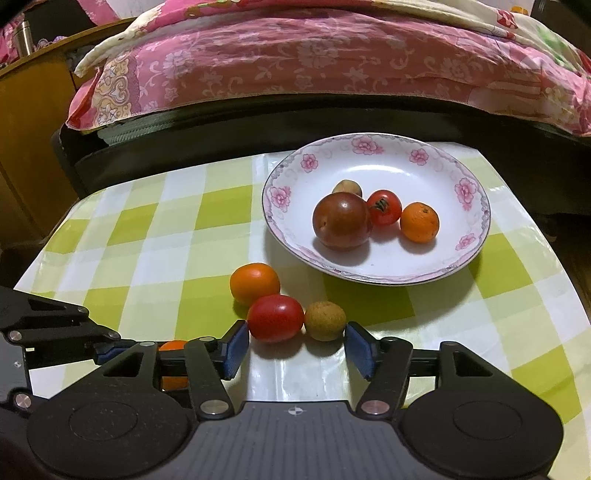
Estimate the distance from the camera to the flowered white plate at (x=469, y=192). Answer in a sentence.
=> The camera sees the flowered white plate at (x=469, y=192) at a depth of 192 millimetres.
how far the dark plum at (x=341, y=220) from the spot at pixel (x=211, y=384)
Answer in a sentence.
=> The segment joining the dark plum at (x=341, y=220) and the spot at pixel (x=211, y=384) has a length of 135 millimetres.
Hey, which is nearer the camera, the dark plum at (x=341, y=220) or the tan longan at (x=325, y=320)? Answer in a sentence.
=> Measured from the camera, the closer of the dark plum at (x=341, y=220) and the tan longan at (x=325, y=320) is the tan longan.
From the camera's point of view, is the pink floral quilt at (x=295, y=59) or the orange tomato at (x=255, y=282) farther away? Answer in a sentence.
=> Of the orange tomato at (x=255, y=282) and the pink floral quilt at (x=295, y=59), the more distant from the viewpoint is the pink floral quilt.
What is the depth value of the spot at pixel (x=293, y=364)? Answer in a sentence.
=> The camera sees the spot at pixel (x=293, y=364) at a depth of 158 millimetres.
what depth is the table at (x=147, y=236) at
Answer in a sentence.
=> Judging by eye, the table at (x=147, y=236) is 247 millimetres from the camera.
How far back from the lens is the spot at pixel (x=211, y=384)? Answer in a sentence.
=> The camera is separated from the spot at pixel (x=211, y=384) by 66 millimetres.
